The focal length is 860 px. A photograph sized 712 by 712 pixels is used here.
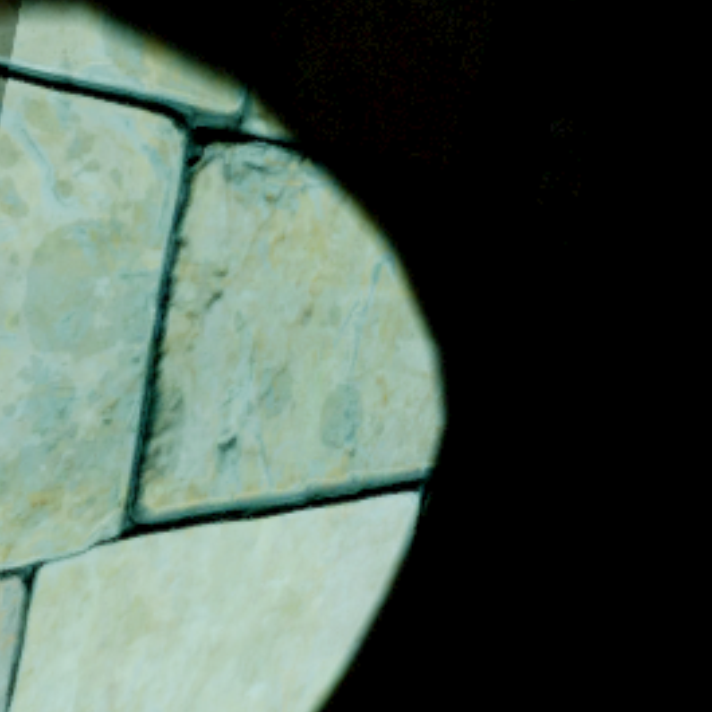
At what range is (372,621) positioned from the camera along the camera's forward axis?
1.80m

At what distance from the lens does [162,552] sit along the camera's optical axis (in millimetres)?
1442

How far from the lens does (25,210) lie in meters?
1.16

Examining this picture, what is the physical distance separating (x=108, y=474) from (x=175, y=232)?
35 cm

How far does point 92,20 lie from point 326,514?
942mm

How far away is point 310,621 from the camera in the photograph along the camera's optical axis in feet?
5.56

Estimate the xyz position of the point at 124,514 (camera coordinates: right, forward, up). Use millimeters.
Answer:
(-328, 1379, -210)

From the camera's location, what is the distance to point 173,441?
1403mm

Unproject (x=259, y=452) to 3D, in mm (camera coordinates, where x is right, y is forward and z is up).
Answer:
(-153, 1522, -142)

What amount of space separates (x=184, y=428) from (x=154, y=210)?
1.13ft

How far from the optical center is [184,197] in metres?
1.30

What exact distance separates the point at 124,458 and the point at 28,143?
1.56ft

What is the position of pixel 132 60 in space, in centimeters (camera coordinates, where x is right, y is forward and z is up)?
(-31, 119, 42)

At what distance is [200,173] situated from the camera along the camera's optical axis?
51.5 inches

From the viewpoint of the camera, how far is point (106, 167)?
121 cm

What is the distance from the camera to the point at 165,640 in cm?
149

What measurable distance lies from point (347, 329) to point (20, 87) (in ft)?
2.29
